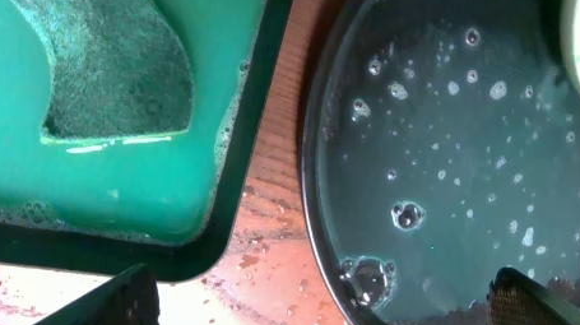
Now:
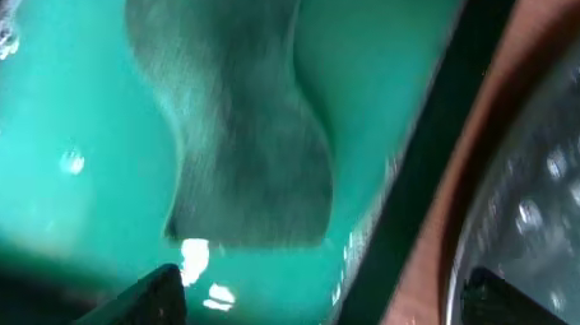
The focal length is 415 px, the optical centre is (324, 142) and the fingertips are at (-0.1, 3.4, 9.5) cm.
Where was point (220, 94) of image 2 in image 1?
[82, 3]
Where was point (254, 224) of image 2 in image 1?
[125, 113]
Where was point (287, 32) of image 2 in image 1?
out of view
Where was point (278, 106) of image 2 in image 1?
[136, 15]
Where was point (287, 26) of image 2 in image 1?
out of view
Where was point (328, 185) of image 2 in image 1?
[187, 81]
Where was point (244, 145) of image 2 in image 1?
[108, 48]
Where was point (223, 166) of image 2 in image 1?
[92, 67]
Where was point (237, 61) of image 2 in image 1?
out of view
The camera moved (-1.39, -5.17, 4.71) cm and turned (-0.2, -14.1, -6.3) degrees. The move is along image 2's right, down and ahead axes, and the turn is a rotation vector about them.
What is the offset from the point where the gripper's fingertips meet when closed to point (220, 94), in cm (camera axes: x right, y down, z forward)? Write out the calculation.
Same point in image 1: (82, 3)
Lens distortion: small
Corrected for the turn = (82, 3) rotated by (0.2, 14.1, 6.3) degrees = (218, -3)
Shift in y = -3 − 94 = -97 px
Pixels from centre = -3 − 142 = -145 px
Depth = (focal length × move down − pixels from centre × move ahead) ÷ shift = (415 × (-5.17) − (-145) × 4.71) ÷ (-97) = (-2145.55 − (-682.95)) ÷ (-97) = -1462.6 ÷ (-97) = 15.1 cm
Right of the camera = (x − centre x) × depth ÷ focal length = (220 − 324) × 15.1 ÷ 415 = -3.8 cm
Down from the camera = (y − centre y) × depth ÷ focal length = (94 − 142) × 15.1 ÷ 415 = -1.7 cm
Offset = (right, down, depth) − fingertips = (-3.8, -1.7, 15.1) − (-0.1, 3.4, 9.5) = (-3.7, -5.1, 5.6) cm
Is that point where the fingertips would close? no
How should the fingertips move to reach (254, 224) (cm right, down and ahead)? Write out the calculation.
Same point in image 1: (125, 113)
Lens distortion: small
Corrected for the turn = (125, 113) rotated by (0.2, 14.1, 6.3) degrees = (243, 99)
Shift in y = 99 − 224 = -125 px
Pixels from centre = 99 − 142 = -43 px
Depth = (focal length × move down − pixels from centre × move ahead) ÷ shift = (415 × (-5.17) − (-43) × 4.71) ÷ (-125) = (-2145.55 − (-202.53)) ÷ (-125) = -1943.02 ÷ (-125) = 15.5 cm
Right of the camera = (x − centre x) × depth ÷ focal length = (254 − 324) × 15.5 ÷ 415 = -2.6 cm
Down from the camera = (y − centre y) × depth ÷ focal length = (224 − 142) × 15.5 ÷ 415 = 3.1 cm
Offset = (right, down, depth) − fingertips = (-2.6, 3.1, 15.5) − (-0.1, 3.4, 9.5) = (-2.5, -0.3, 6.0) cm
Is that point where the fingertips would close? no
